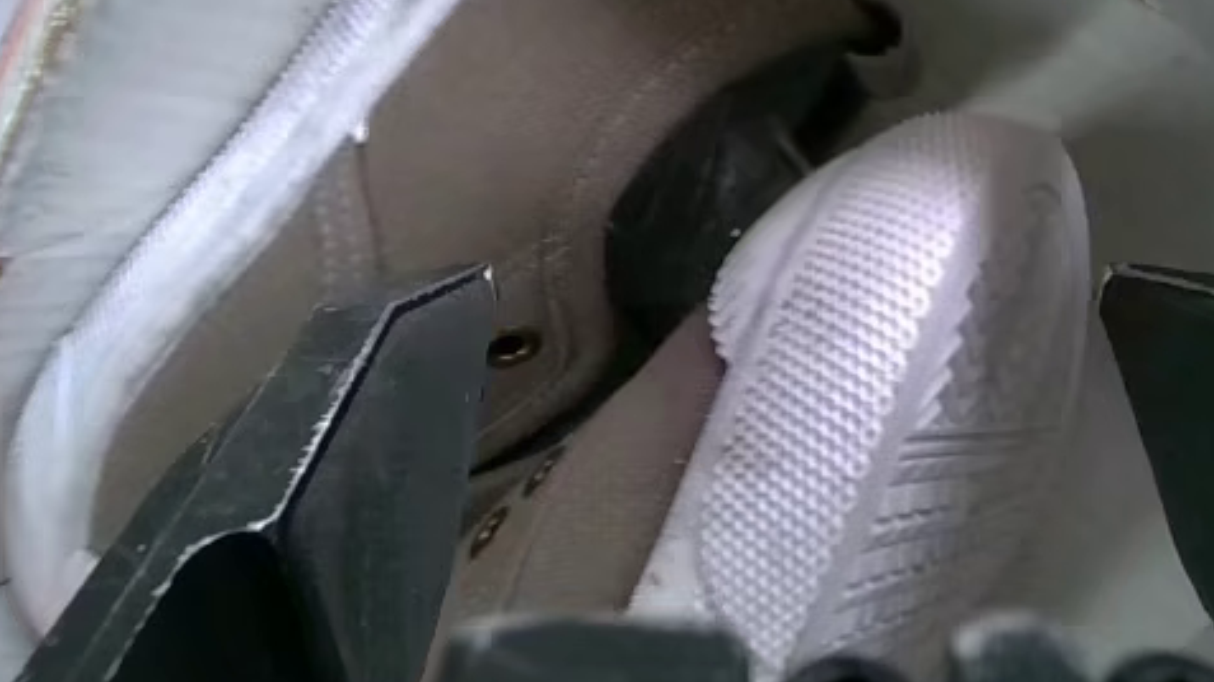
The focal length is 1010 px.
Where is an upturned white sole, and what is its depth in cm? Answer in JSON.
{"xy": [902, 365], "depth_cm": 9.1}
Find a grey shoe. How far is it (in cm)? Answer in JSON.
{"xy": [507, 159], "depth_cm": 12.6}
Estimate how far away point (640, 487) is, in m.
0.10
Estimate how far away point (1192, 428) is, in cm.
8.5
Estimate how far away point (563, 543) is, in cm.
10.7
